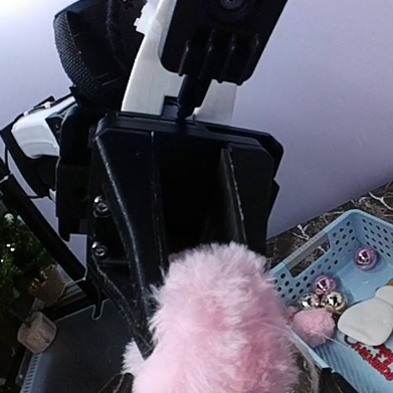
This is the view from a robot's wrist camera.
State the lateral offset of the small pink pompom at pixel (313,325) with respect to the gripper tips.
11.4 cm to the right, roughly.
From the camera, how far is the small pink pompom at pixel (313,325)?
The small pink pompom at pixel (313,325) sits about 42.5 cm away.
